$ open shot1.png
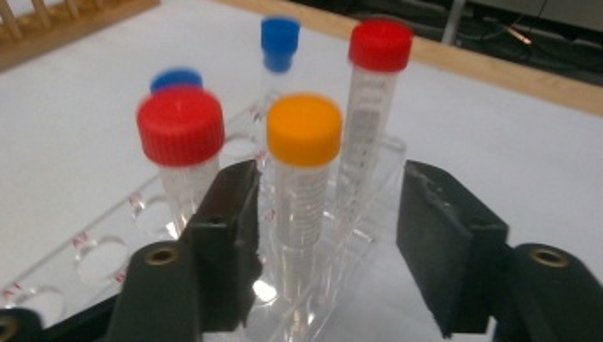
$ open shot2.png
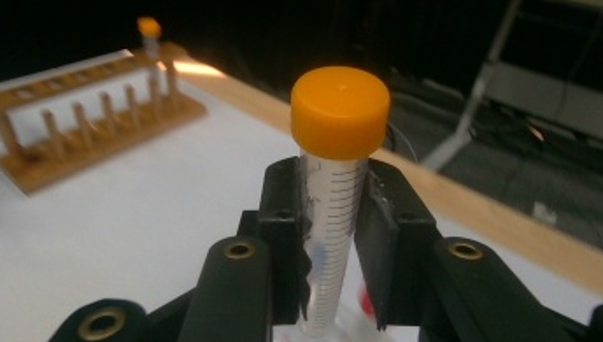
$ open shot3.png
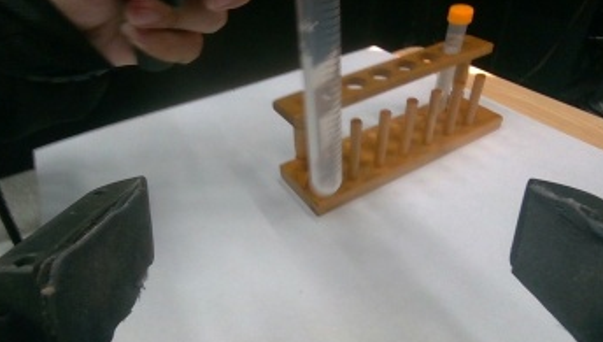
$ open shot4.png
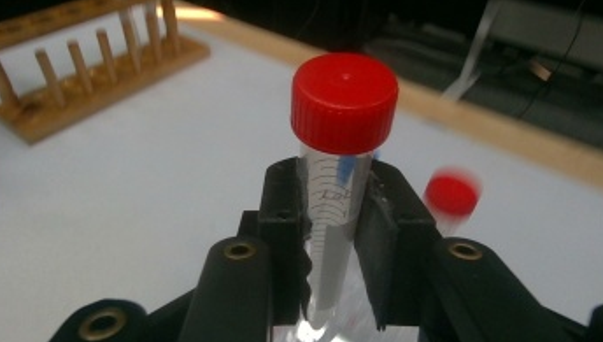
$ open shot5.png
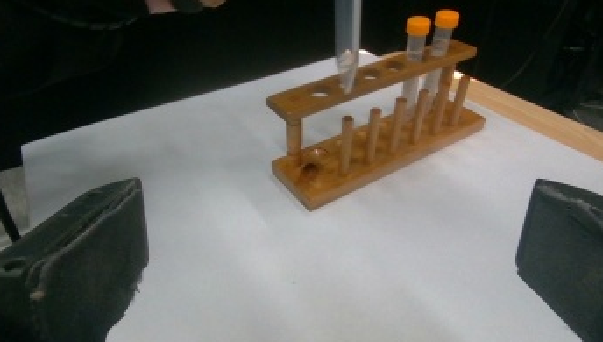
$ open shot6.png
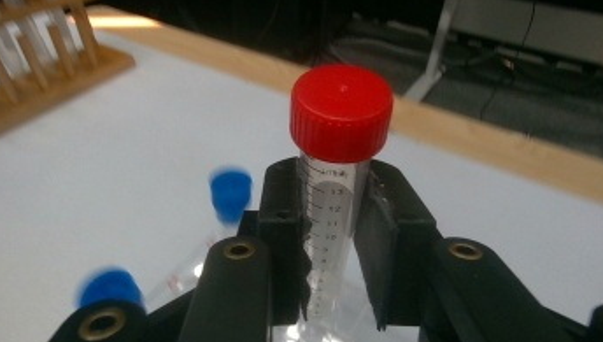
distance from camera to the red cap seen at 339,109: 0.06 m
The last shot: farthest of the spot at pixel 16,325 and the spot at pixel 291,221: The spot at pixel 16,325
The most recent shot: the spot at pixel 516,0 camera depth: 1.37 m
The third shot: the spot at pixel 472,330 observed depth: 0.24 m
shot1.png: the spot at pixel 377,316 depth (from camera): 0.19 m
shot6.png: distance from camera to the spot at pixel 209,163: 0.33 m
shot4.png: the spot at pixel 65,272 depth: 0.26 m
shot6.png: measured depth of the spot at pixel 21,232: 0.27 m
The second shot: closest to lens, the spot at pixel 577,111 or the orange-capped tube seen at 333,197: The orange-capped tube seen at 333,197
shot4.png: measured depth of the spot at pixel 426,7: 2.05 m
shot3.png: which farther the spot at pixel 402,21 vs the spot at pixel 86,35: The spot at pixel 402,21
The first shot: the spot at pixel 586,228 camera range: 0.23 m
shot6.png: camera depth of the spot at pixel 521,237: 0.28 m
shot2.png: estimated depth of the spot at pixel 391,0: 1.50 m
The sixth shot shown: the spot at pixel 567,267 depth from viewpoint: 0.26 m
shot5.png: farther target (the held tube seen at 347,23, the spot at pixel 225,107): The spot at pixel 225,107
